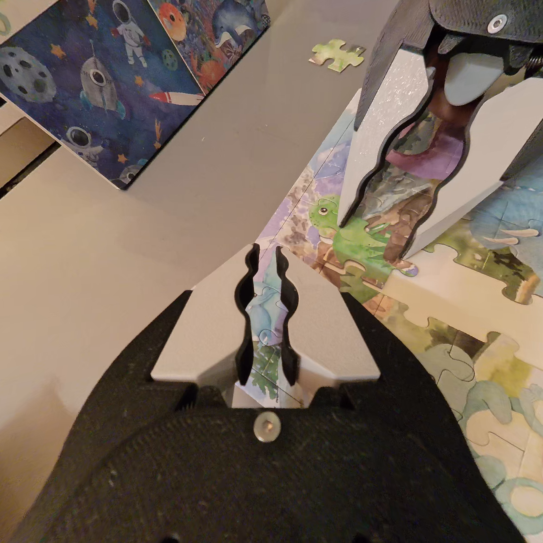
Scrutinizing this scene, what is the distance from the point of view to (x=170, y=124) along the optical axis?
25.0cm

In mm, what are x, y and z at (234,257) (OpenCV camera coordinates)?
(-20, -7, 120)

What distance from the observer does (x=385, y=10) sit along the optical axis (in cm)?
27.7

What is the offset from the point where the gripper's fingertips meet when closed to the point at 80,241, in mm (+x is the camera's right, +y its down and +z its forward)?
(-189, -16, 72)

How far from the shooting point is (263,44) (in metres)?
0.293

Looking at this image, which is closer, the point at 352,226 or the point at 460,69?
the point at 460,69

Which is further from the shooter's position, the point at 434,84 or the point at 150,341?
the point at 434,84

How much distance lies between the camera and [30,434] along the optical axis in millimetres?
166

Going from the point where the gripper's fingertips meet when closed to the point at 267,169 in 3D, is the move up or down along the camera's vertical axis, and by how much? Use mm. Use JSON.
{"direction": "up", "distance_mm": 84}

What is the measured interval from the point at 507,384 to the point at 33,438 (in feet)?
1.039

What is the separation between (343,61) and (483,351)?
1.026 feet

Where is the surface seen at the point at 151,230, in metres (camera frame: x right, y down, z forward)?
(-0.114, -0.038, 0.216)

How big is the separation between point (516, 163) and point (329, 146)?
0.460 feet

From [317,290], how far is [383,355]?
0.116 ft

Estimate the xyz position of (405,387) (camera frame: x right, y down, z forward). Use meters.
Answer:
(0.036, 0.032, 0.062)

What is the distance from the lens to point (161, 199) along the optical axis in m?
0.228

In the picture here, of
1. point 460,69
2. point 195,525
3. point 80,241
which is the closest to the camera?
point 195,525

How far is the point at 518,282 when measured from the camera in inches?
5.96

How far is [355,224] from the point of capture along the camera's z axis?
18.4 cm

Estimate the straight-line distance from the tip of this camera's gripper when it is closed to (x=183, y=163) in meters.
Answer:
0.162

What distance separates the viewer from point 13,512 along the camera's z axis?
5.91 inches

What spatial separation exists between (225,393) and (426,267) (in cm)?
16.2

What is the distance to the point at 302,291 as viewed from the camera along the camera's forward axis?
9.7cm

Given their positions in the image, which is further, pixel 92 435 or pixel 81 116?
pixel 81 116

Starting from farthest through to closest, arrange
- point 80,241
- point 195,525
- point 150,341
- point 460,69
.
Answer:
point 80,241, point 460,69, point 150,341, point 195,525

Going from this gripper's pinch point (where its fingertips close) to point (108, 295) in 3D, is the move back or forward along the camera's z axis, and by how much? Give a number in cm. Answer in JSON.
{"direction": "forward", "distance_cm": 4.5}

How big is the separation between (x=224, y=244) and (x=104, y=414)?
0.504 feet
